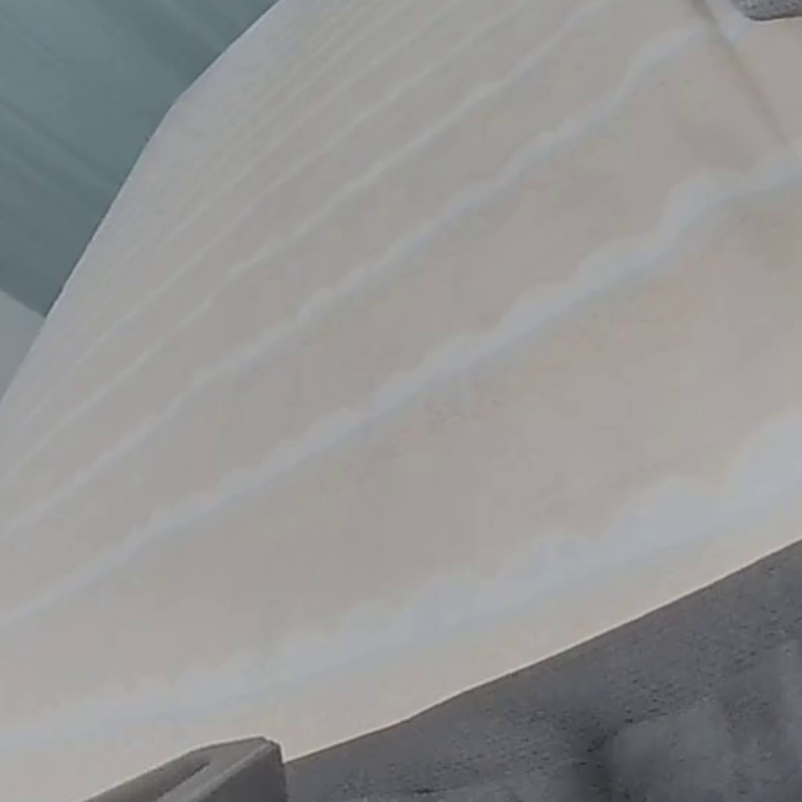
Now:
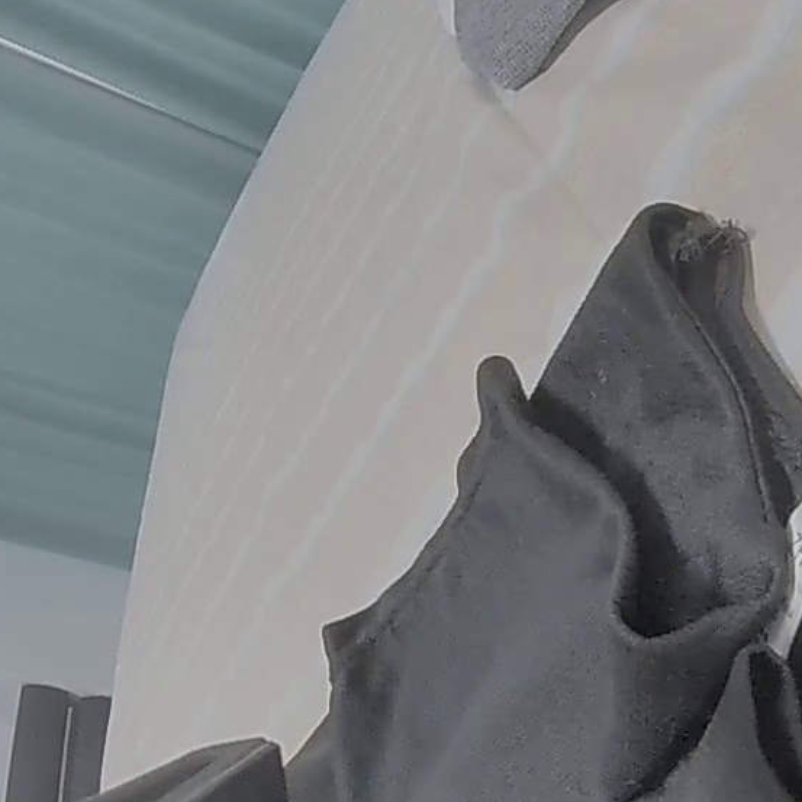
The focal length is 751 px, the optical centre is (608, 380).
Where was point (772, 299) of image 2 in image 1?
out of view
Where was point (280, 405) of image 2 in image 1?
[250, 270]
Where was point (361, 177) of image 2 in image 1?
[455, 28]
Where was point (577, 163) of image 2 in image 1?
out of view
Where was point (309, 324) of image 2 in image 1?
[322, 183]
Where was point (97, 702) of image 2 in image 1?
out of view
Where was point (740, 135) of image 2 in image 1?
out of view
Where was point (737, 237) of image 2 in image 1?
out of view
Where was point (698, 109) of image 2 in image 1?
out of view
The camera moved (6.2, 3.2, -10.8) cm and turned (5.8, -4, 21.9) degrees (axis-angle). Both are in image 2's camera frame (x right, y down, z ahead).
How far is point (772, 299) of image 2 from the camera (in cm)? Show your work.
Same point in image 1: out of view, so can't triangulate
Depth ≈ 17.2 cm
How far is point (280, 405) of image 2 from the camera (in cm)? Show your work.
Same point in image 1: (250, 270)
Lens distortion: too large to triangulate
Depth ≈ 49.7 cm
